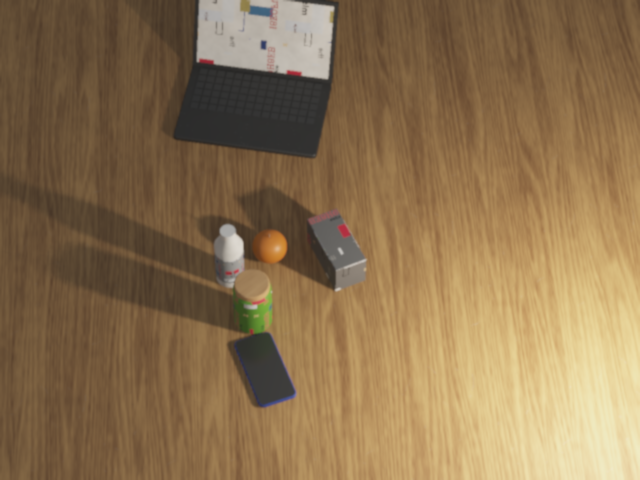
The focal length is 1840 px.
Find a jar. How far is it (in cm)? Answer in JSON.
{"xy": [252, 301], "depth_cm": 345.6}
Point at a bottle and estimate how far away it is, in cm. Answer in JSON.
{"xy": [228, 256], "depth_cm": 352.6}
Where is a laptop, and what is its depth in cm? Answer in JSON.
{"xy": [260, 75], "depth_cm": 391.6}
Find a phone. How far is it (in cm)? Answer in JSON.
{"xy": [265, 369], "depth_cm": 349.2}
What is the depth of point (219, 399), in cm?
346.2
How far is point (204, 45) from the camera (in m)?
3.905
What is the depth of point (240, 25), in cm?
386.9
